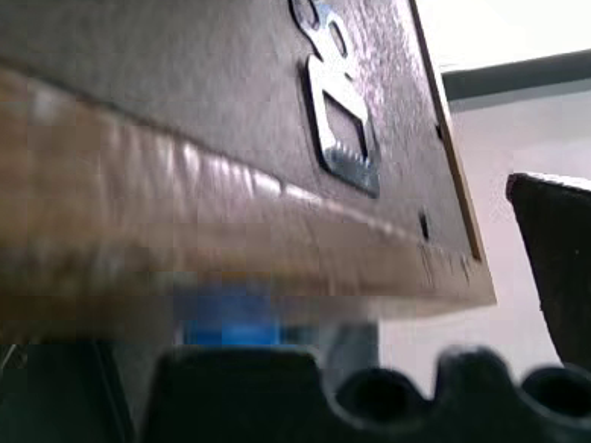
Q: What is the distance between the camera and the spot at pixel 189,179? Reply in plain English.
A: Approximately 6.9 cm.
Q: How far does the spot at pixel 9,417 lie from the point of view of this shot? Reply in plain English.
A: Depth: 7.4 cm.
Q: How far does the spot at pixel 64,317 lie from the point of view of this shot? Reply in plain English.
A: It's about 6.8 cm away.
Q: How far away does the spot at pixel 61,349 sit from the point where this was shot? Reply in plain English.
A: Its depth is about 8.1 cm.
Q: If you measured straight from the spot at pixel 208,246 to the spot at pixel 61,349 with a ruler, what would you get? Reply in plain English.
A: About 2.7 cm.
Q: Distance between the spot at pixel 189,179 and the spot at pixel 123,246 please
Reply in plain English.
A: About 1.2 cm, straight-line.
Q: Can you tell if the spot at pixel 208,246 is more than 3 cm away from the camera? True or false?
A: true
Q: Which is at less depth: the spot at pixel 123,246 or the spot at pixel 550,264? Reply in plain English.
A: It looks like the spot at pixel 123,246 is nearer.
